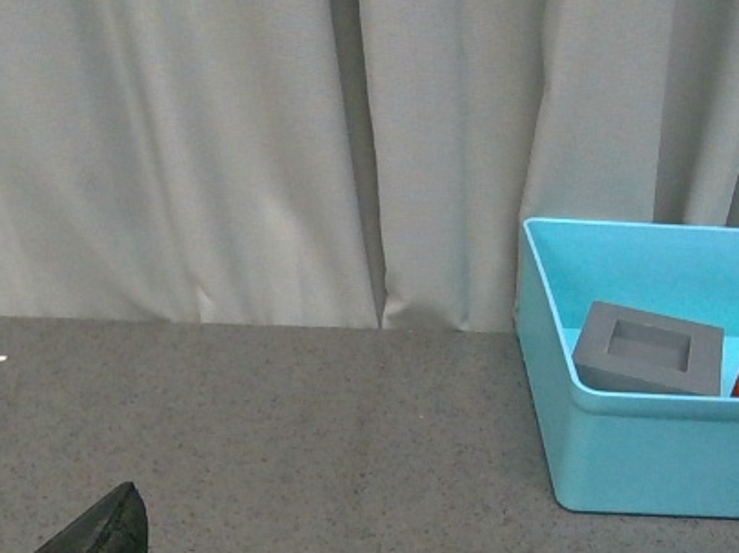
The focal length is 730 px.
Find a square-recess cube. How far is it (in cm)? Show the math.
Position in the image: (632, 351)
Endpoints: (578, 343), (721, 359)
Span in the image = √((721 − 578)² + (359 − 343)²) = 144 px
True span ≈ 9.4 cm
Distance = focal length × true span / span in the image = 730 × 9.4 / 144 = 47.7 cm
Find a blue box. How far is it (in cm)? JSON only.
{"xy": [626, 451], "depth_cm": 42.9}
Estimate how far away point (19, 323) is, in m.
0.64
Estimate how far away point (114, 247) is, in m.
0.61
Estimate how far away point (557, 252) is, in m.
0.61
